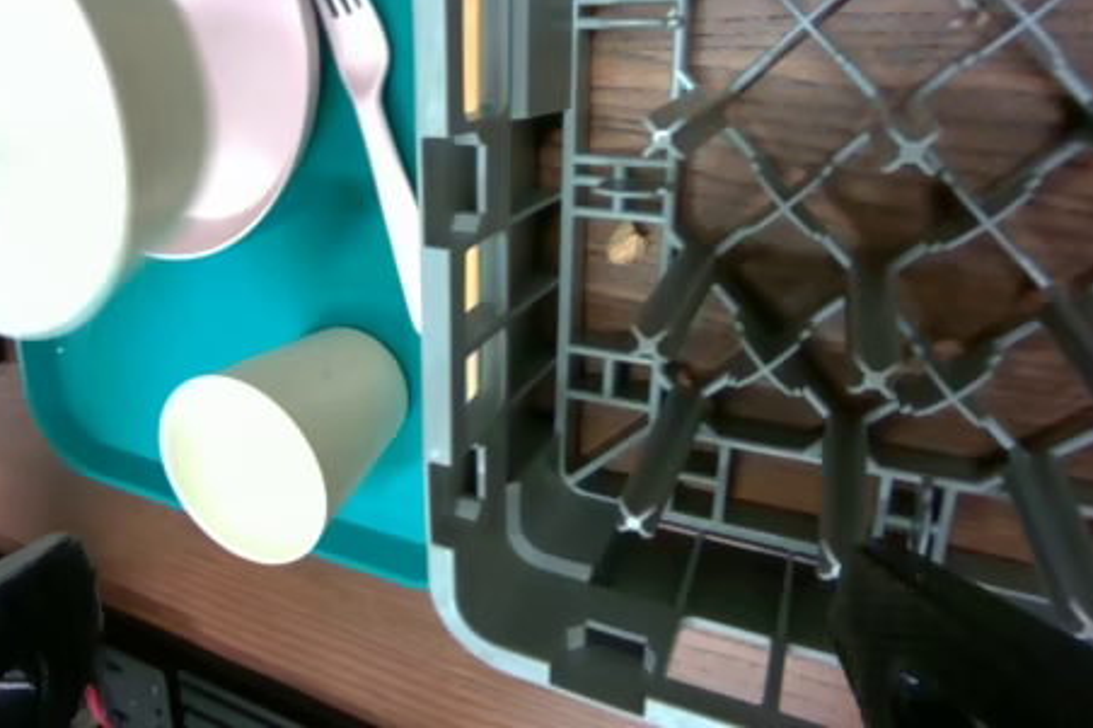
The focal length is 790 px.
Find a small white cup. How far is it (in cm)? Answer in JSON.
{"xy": [276, 429], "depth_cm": 27.6}
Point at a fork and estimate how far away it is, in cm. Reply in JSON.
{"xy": [354, 25], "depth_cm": 30.2}
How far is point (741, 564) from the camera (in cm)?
27.6
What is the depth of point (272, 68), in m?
0.324
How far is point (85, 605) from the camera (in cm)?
9.4
